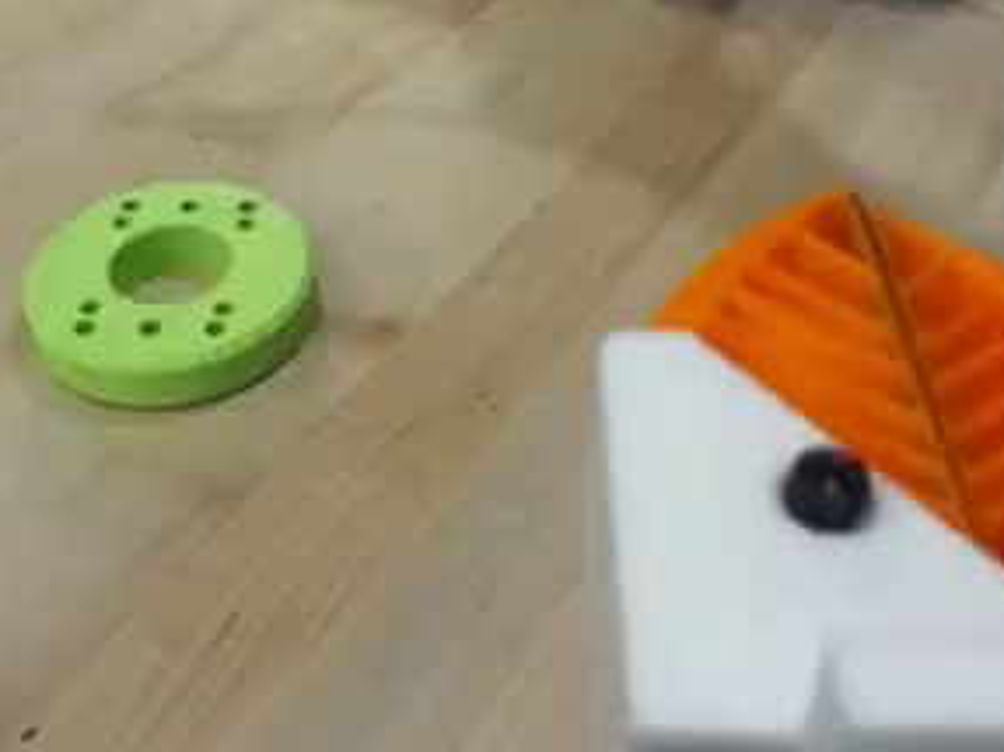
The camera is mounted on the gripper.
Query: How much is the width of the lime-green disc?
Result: approx. 8.6 cm
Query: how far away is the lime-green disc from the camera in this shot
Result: approx. 41.6 cm
